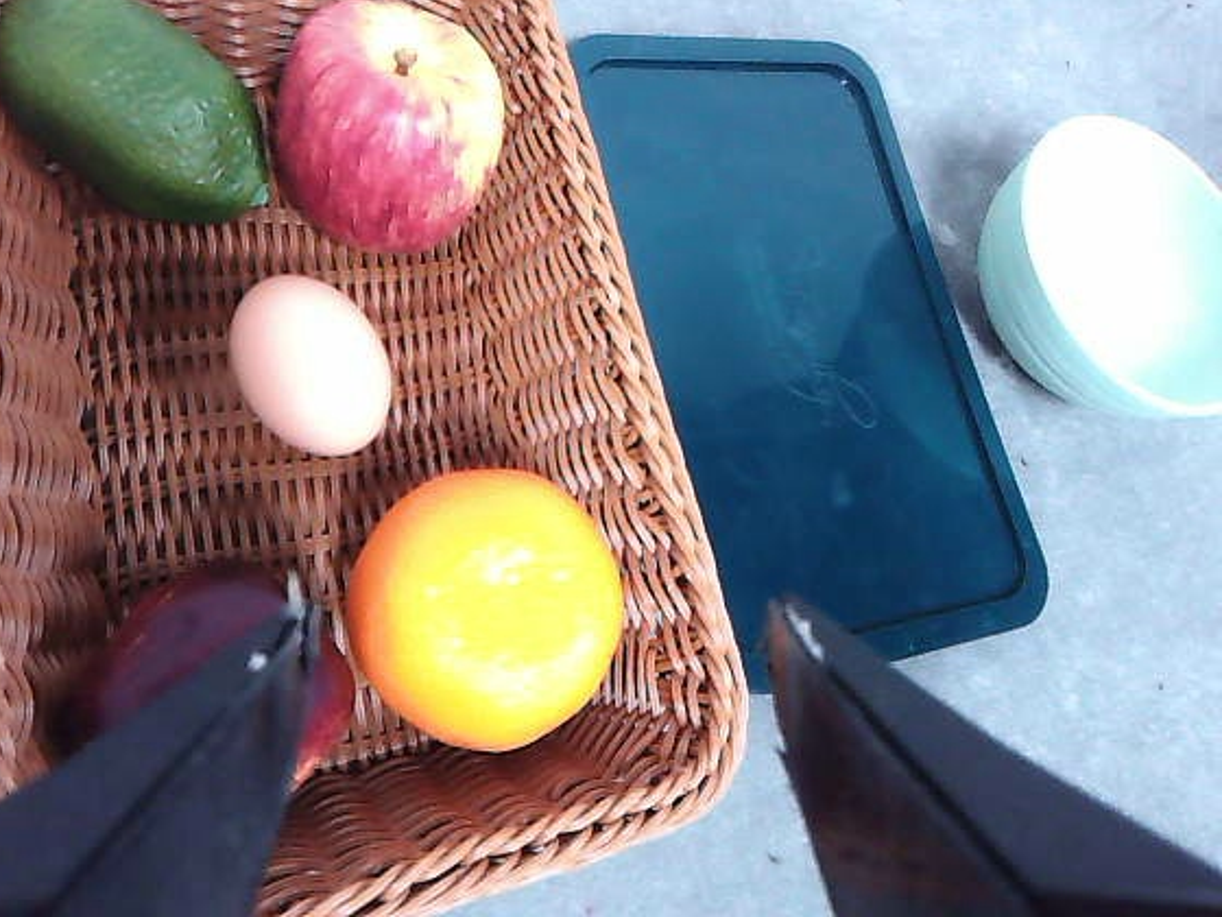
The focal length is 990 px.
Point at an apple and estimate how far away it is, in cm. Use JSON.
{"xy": [389, 97], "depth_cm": 28.7}
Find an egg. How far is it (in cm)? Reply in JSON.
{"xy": [313, 372], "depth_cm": 28.5}
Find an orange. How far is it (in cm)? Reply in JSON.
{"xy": [487, 610], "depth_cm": 26.1}
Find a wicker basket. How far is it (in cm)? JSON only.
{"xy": [99, 463], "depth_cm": 29.8}
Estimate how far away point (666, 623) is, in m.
0.297
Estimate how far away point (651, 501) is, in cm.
30.5
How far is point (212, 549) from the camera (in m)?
0.300
